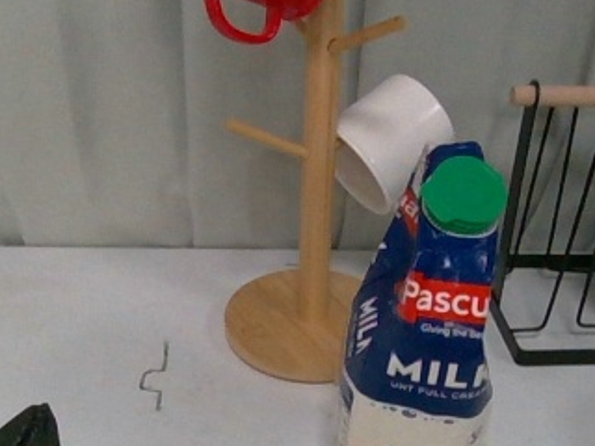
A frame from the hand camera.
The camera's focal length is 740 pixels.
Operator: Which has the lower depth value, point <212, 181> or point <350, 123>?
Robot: Point <350, 123>
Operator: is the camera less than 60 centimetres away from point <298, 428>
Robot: Yep
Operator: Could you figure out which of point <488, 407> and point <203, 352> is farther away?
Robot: Point <203, 352>
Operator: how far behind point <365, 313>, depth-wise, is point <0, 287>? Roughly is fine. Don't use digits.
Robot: Twenty-three centimetres
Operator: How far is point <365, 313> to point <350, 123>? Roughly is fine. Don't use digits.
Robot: Sixteen centimetres
